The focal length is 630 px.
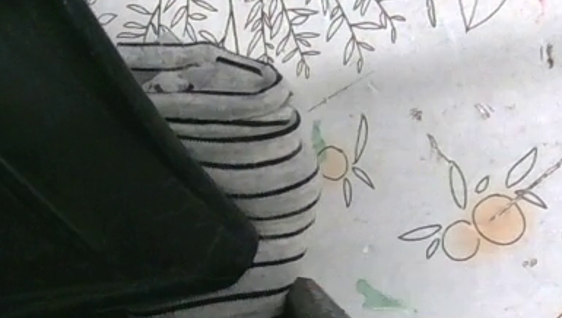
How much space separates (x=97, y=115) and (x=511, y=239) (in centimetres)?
10.6

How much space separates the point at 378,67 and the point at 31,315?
0.329ft

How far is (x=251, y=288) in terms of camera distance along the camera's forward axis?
0.397 feet

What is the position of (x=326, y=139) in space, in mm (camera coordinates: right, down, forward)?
(11, -5, 159)

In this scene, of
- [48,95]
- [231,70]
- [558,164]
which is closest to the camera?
[48,95]

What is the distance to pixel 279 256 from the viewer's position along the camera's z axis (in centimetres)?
12.4

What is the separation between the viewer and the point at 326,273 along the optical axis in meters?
0.162

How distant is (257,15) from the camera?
16.0 centimetres

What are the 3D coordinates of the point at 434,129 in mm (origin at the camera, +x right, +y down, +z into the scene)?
(36, -7, 155)

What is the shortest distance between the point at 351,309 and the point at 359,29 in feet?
0.229

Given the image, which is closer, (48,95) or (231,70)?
(48,95)

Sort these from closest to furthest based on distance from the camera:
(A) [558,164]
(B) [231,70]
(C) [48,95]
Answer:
(C) [48,95], (B) [231,70], (A) [558,164]

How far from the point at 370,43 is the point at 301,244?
2.20 inches

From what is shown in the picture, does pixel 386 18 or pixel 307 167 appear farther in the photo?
pixel 386 18

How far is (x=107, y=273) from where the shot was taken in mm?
98

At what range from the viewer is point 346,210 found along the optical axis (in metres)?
0.160

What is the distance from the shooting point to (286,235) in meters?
0.124

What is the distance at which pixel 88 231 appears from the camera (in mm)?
95

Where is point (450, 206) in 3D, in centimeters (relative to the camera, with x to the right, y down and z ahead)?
(4.1, 1.2, 15.6)

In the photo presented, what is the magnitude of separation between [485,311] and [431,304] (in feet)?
0.042

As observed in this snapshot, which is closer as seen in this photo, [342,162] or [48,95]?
[48,95]

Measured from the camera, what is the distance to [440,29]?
0.154m
